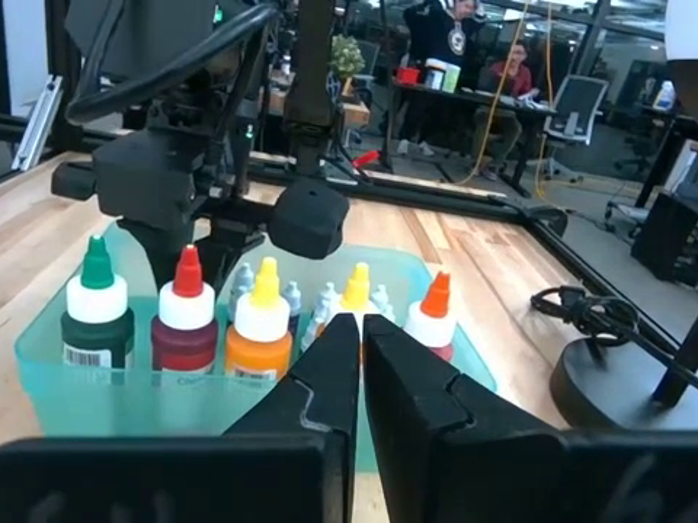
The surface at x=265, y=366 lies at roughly 23 centimeters from the camera.
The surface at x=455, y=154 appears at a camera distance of 379 centimeters.
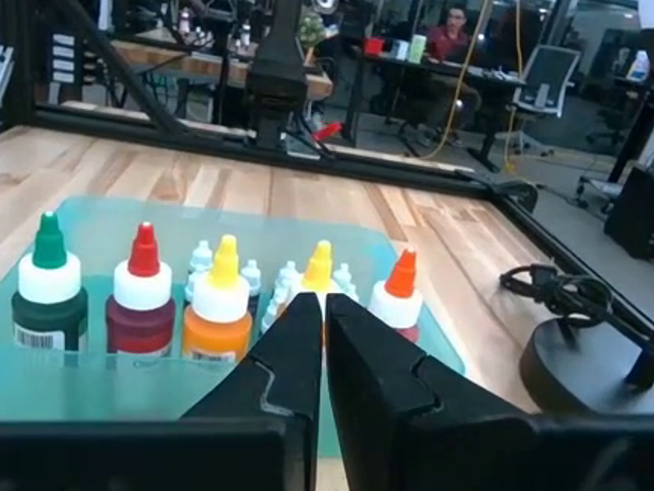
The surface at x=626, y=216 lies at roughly 302 centimeters from the camera.
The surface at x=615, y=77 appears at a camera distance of 391 centimeters.
